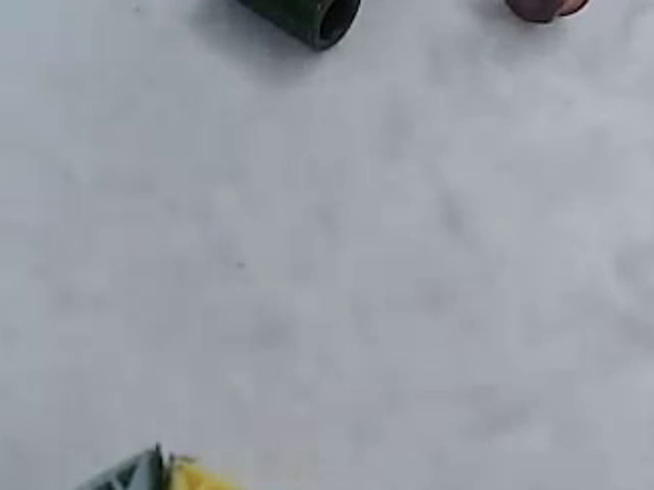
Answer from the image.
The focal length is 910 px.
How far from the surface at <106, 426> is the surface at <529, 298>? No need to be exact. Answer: Around 8 cm.
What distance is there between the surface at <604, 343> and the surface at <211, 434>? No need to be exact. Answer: That's roughly 7 cm.
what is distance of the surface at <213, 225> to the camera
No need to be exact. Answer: The surface at <213, 225> sits about 19 cm away.
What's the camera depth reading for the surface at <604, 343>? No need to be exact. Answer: I'd say 17 cm.
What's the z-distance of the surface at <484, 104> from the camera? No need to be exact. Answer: Its depth is about 20 cm.
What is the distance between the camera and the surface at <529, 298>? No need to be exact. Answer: 18 cm from the camera.
